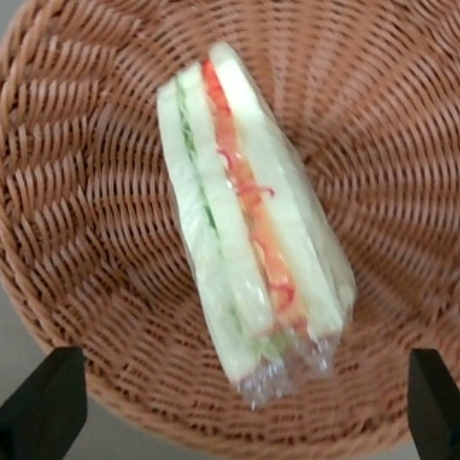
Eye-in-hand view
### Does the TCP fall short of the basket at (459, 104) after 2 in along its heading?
yep

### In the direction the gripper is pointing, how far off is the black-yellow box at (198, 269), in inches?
not found

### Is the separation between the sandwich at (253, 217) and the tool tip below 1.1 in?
nope

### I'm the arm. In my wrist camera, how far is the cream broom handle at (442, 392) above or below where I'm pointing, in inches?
can't see any cream broom handle

